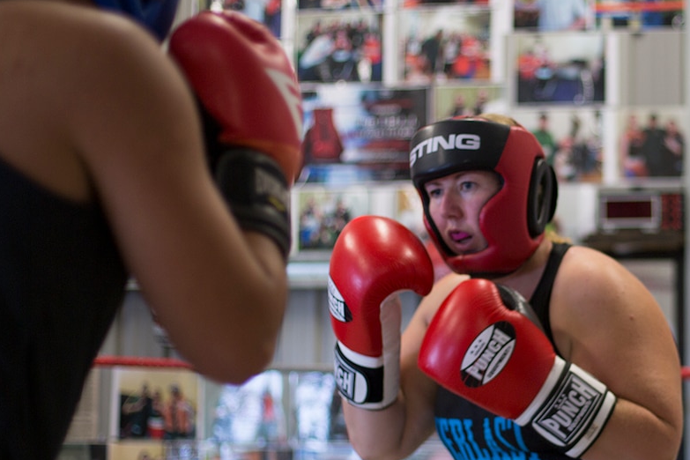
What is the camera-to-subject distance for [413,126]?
13.4 feet

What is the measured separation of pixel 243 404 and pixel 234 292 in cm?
338

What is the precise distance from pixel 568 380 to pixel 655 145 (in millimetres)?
2748

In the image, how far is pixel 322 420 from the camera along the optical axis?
3858 mm

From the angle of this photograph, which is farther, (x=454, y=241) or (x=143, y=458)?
(x=143, y=458)

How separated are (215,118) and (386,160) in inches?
133

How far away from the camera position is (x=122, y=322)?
4.26m

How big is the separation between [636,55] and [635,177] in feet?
1.89

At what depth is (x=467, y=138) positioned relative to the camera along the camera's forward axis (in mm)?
1534

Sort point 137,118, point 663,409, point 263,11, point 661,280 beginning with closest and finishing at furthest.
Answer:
point 137,118 → point 663,409 → point 661,280 → point 263,11

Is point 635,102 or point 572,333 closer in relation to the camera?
point 572,333

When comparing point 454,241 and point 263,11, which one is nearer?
point 454,241

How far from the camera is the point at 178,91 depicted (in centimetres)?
67

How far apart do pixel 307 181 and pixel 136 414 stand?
140cm

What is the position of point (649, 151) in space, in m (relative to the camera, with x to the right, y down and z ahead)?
(1.40, -0.36, 3.83)

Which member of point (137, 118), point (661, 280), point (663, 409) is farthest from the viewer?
point (661, 280)

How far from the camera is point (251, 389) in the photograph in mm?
3928

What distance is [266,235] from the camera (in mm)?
743

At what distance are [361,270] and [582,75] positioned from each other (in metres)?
2.82

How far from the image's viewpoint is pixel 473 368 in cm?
137

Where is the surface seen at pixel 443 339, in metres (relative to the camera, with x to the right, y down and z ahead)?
(0.17, 0.18, 1.40)

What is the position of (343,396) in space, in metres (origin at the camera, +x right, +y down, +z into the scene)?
(0.00, 0.32, 1.59)

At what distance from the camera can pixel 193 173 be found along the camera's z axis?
671 mm
